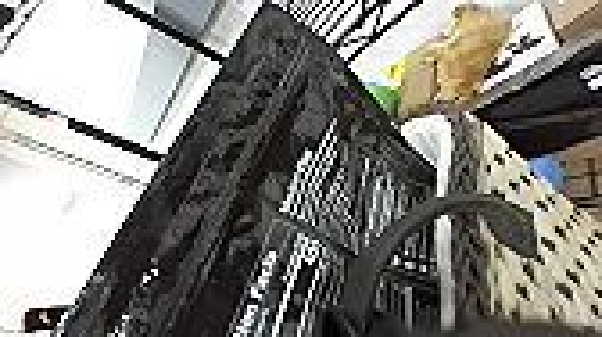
Input: For this image, determine the depth of the spot at pixel (510, 249).
[A] 0.100m
[B] 0.056m
[C] 0.177m
Output: [C] 0.177m
